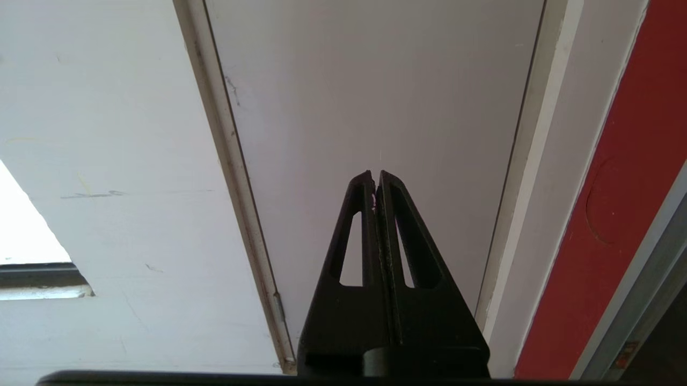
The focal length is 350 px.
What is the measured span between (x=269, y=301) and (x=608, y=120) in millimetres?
800

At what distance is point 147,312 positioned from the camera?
2.918 ft

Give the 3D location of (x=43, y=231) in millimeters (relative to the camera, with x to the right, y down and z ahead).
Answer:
(-738, 90, 858)

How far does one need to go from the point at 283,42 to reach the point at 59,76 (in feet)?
1.195

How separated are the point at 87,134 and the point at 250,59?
325mm

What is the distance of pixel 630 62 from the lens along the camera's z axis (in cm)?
50.7

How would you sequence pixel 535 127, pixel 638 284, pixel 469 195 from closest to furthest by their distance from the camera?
pixel 638 284 → pixel 535 127 → pixel 469 195

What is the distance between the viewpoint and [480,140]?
636 mm

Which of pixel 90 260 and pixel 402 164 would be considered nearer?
pixel 402 164

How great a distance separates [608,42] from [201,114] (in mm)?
637

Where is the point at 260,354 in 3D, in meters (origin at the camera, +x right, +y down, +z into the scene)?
(-0.233, 0.445, 0.978)

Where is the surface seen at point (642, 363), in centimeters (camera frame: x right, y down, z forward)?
(54.6, 30.8, 63.5)

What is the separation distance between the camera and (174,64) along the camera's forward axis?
1.784 ft

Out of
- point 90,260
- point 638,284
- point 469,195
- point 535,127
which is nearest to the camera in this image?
point 638,284

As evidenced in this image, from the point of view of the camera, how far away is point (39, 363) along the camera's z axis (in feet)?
3.446

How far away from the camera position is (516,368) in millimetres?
945

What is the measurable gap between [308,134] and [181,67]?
0.230 meters

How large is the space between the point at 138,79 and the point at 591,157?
767 mm

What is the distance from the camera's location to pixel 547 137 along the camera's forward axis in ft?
1.934

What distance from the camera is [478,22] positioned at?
53.0cm

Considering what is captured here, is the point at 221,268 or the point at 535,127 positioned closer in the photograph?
the point at 535,127

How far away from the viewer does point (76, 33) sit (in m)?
0.523

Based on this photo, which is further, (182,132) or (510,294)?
(510,294)
